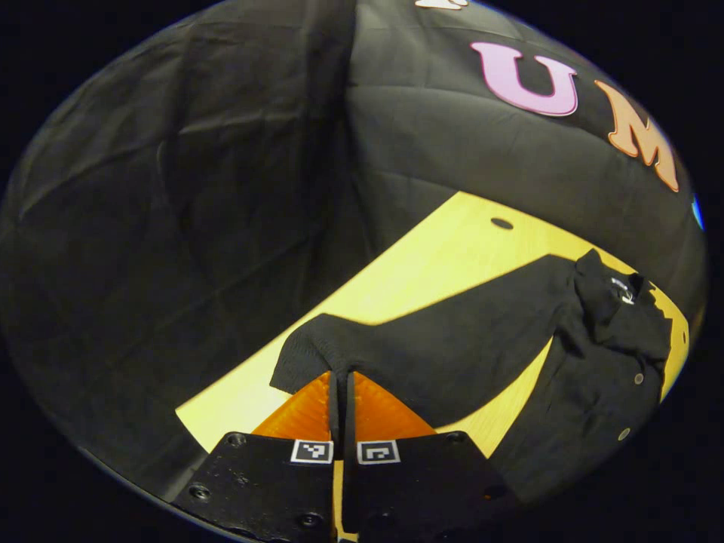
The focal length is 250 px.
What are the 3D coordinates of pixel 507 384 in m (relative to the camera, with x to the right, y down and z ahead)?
(0.135, 0.115, 0.166)

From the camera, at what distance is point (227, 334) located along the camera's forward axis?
0.50 metres

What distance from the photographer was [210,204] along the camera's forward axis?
1.229 ft

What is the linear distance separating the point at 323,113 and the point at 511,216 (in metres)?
0.57

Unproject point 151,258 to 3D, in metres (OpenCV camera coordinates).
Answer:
(-0.373, -0.029, 0.304)

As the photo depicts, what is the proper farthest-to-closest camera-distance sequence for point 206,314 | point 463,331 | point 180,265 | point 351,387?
1. point 206,314
2. point 180,265
3. point 463,331
4. point 351,387

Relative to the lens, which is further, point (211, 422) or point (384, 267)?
point (384, 267)

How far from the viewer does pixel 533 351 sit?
0.19 m

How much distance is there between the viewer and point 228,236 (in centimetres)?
43.6

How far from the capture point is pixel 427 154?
0.58 metres

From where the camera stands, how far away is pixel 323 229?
71.5 centimetres

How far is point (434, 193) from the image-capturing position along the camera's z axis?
642 mm

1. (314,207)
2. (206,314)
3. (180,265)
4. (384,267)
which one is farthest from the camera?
(314,207)

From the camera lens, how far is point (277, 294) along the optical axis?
0.61 m

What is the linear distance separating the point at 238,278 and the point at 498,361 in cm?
52.0

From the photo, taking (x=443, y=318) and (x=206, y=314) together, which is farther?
(x=206, y=314)

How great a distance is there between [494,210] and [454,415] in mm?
506

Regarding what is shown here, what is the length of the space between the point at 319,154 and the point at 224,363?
69.5 centimetres

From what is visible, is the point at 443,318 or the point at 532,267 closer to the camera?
the point at 443,318

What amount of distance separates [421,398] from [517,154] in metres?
0.64

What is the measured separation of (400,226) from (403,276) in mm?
524

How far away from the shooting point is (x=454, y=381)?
6.78 inches

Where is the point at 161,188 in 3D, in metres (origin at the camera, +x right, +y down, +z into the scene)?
(-0.337, -0.165, 0.276)
